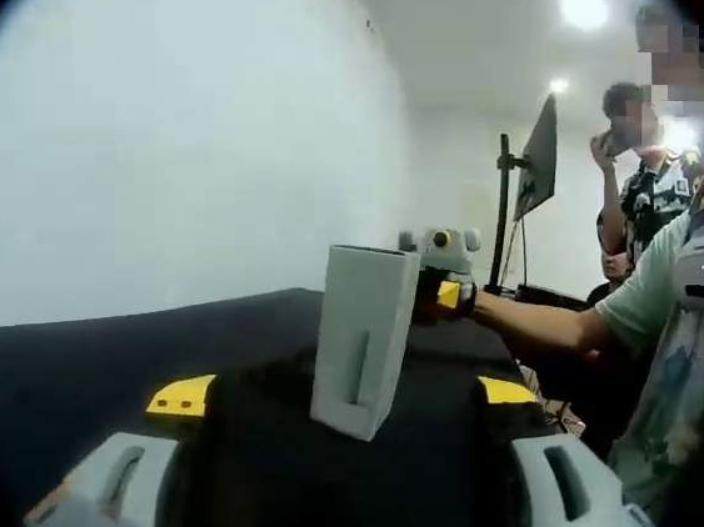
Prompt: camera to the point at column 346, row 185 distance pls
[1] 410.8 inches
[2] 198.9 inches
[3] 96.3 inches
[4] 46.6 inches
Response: [4] 46.6 inches

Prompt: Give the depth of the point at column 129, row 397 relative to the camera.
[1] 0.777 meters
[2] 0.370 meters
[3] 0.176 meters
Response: [3] 0.176 meters

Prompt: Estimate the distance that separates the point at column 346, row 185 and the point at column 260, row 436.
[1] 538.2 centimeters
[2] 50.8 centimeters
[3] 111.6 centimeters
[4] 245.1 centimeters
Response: [3] 111.6 centimeters

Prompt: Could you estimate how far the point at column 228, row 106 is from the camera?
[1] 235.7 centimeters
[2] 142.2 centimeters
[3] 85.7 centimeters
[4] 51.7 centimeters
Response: [4] 51.7 centimeters

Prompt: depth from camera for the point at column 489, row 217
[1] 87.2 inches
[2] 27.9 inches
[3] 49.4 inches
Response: [1] 87.2 inches

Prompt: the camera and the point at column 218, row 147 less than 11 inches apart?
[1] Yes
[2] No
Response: [2] No

